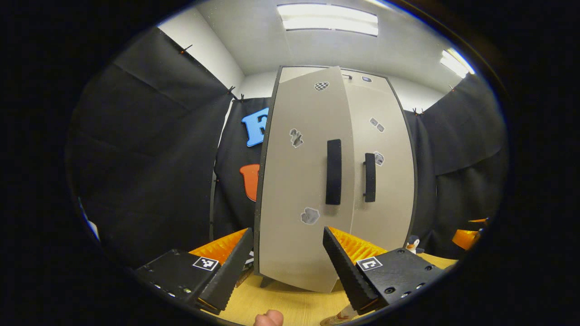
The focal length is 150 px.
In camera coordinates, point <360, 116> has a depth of 38.2 centimeters.
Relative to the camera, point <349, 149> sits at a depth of 30.1 centimeters.
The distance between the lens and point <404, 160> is 35.2 centimeters.
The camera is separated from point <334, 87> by 35.5 centimeters.
